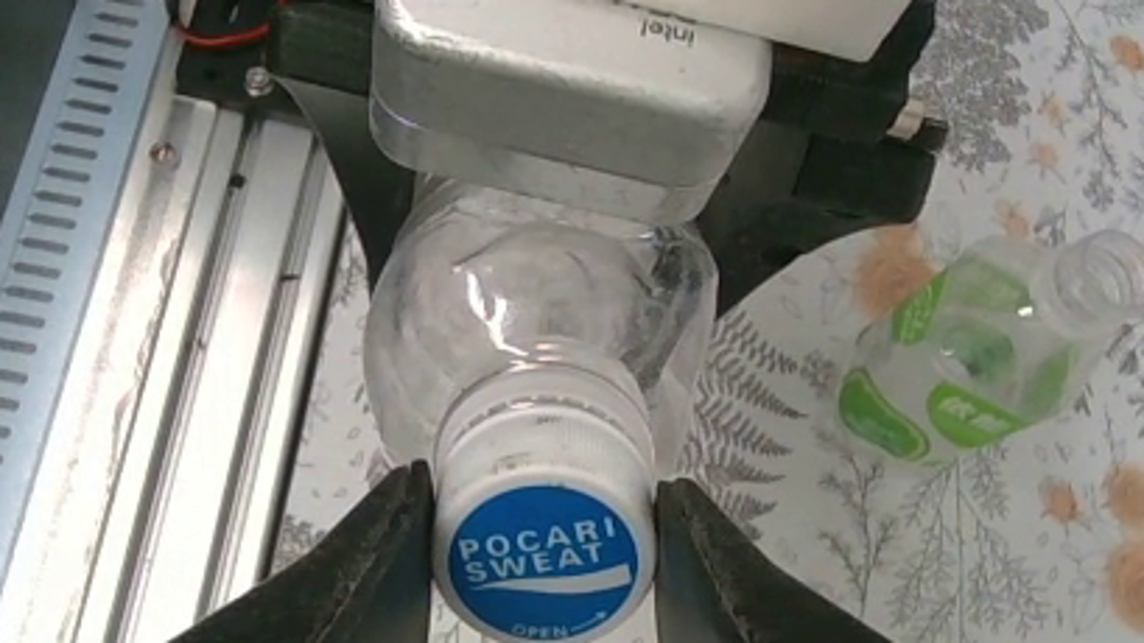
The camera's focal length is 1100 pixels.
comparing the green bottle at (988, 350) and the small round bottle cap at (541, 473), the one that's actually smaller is the small round bottle cap.
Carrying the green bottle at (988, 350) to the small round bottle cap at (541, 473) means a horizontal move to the left in the frame.
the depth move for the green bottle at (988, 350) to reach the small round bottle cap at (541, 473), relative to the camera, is closer
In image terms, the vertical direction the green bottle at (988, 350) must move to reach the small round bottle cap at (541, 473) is down.
